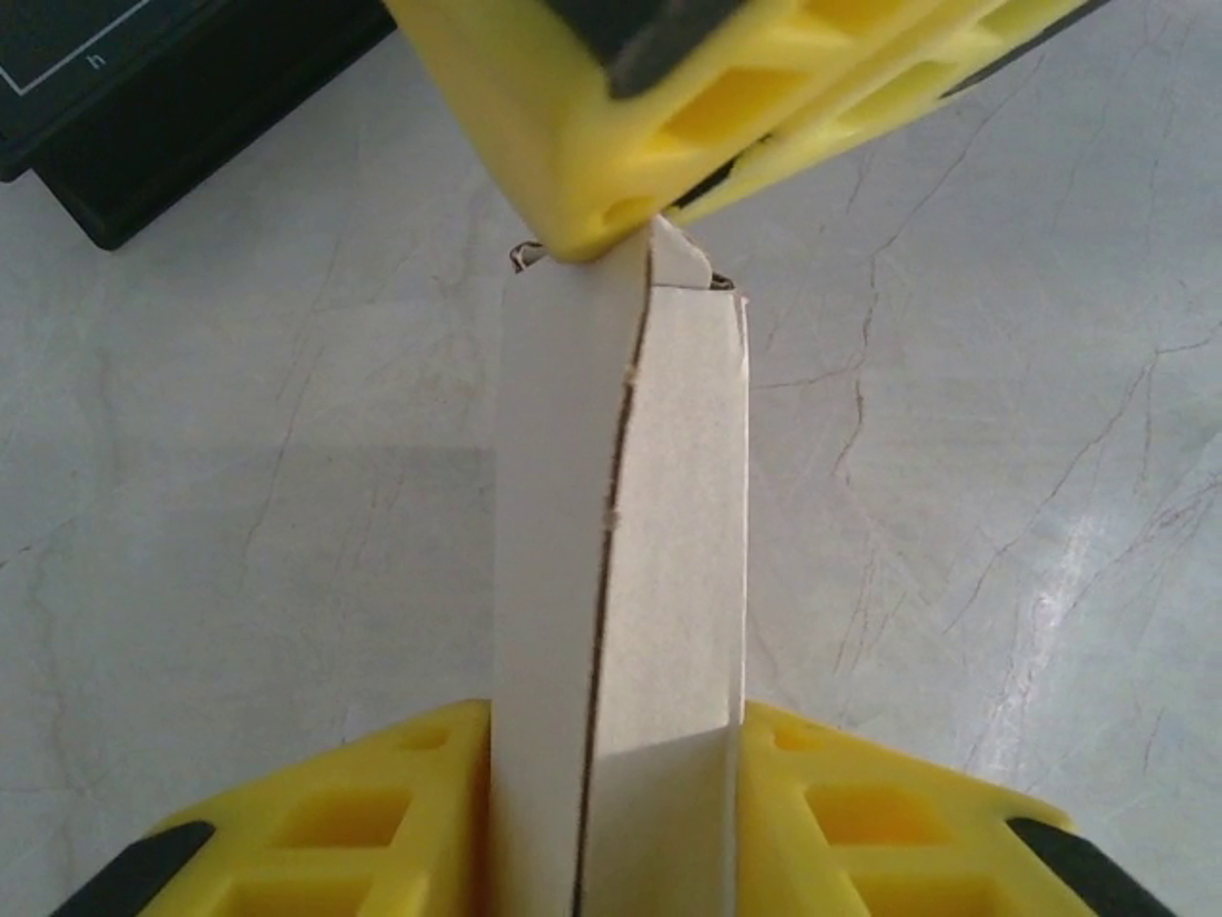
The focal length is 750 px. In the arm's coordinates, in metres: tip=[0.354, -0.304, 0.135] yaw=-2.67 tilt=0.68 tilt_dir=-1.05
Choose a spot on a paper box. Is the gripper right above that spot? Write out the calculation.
Paper box: pixel (669, 516)
Spot straight below the gripper: (606, 744)
Gap right in the image ≈ 0.007 m
Gap up in the image ≈ 0.025 m
Image right, in the arm's axes = (cos(yaw), sin(yaw)) = (cos(-2.67), sin(-2.67)) = (-0.891, -0.454)
Image up, in the arm's axes = (-sin(yaw), cos(yaw)) = (0.454, -0.891)
Move = gap right × image right + gap up × image up = 0.007 × (-0.891, -0.454) + 0.025 × (0.454, -0.891) = (0.005, -0.025) m
Target = tip + move = (0.354, -0.304) + (0.005, -0.025) = (0.359, -0.329) m
Length of the move = √(0.005² + (-0.025)²) = 0.025 m
Lined up (within 0.02 m)? 0.025 ≥ 0.02, so no
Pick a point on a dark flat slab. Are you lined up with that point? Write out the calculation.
Dark flat slab: pixel (153, 96)
Spot straight below the gripper: (606, 744)
Gap right in the image ≈ -0.126 m
Gap up in the image ≈ 0.156 m
Image right, in the arm's axes = (cos(yaw), sin(yaw)) = (cos(-2.67), sin(-2.67)) = (-0.891, -0.454)
Image up, in the arm's axes = (-sin(yaw), cos(yaw)) = (0.454, -0.891)
Move = gap right × image right + gap up × image up = -0.126 × (-0.891, -0.454) + 0.156 × (0.454, -0.891) = (0.183, -0.082) m
Target = tip + move = (0.354, -0.304) + (0.183, -0.082) = (0.537, -0.386) m
Length of the move = √(0.183² + (-0.082)²) = 0.201 m
Lined up (within 0.02 m)? 0.201 ≥ 0.02, so no
